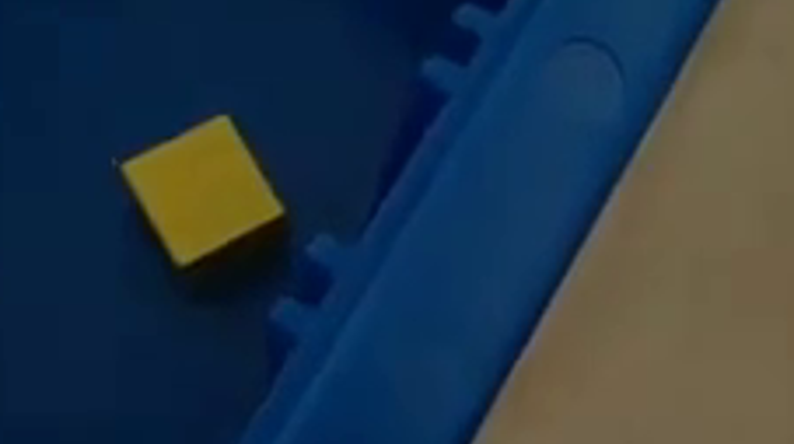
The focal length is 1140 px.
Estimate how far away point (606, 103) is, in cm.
11.9
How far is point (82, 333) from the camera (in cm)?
29.4
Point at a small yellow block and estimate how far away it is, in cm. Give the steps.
Location: (201, 187)
Opposite edges: (149, 219), (258, 162)
Size in pixels = √((258 − 149)² + (219 − 162)²) = 123 px
Real size ≈ 3.1 cm
Distance = focal length × real size / size in pixels = 1140 × 3.1 / 123 = 28.7 cm
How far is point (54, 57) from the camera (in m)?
0.306
